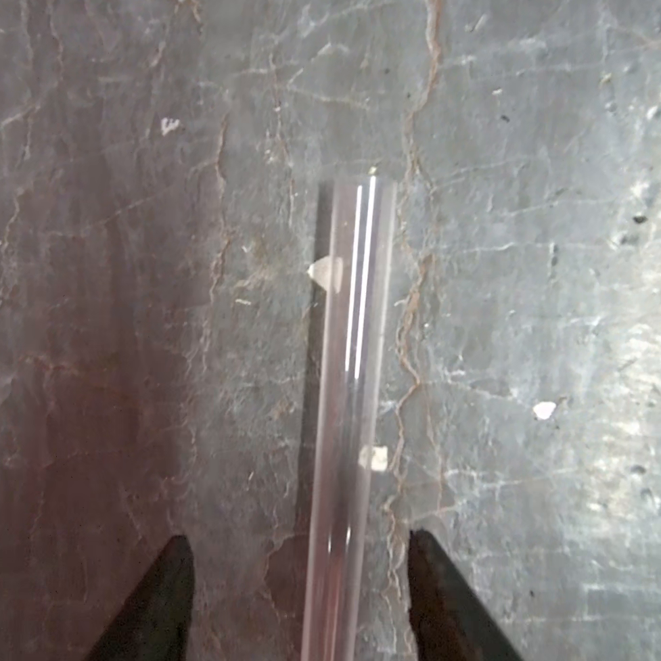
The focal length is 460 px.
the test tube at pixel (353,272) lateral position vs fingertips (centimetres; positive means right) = 1.3
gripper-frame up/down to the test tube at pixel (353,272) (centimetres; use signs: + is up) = 3.9
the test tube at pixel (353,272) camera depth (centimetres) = 12.2
